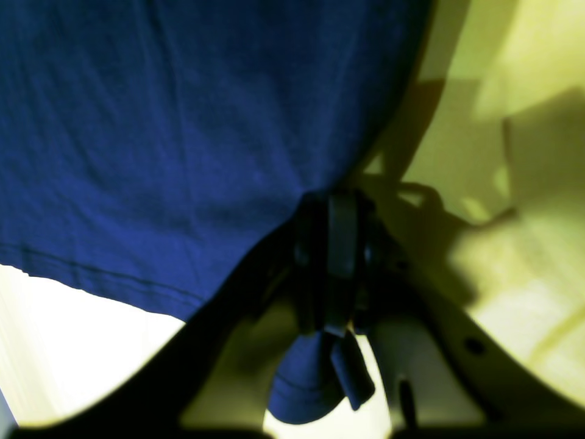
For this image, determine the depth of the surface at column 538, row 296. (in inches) Approximately 4.4 in.
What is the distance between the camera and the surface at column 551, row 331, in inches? I'd say 4.5 in.
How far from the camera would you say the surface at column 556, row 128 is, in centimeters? About 9.3 cm.
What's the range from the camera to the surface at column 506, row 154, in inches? Somewhere near 4.0 in.
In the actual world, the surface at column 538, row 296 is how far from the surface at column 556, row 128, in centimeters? They're about 6.0 cm apart.
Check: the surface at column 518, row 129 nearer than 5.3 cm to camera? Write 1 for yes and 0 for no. 0
